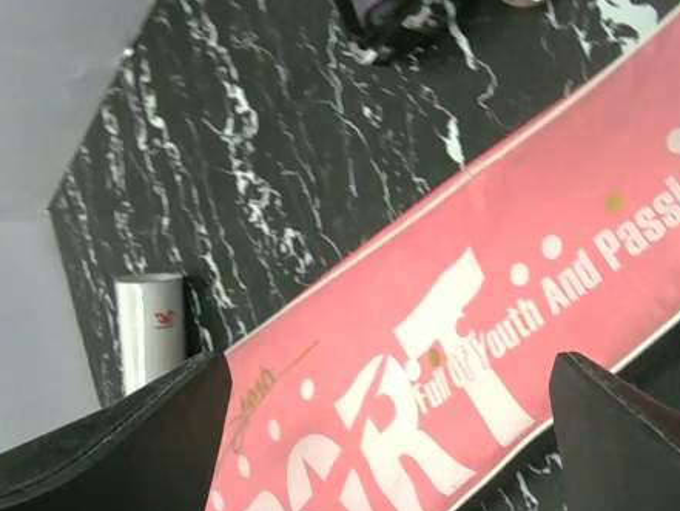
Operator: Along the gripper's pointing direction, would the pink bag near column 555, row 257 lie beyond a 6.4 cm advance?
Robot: Yes
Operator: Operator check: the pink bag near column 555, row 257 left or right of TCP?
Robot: I'd say right.
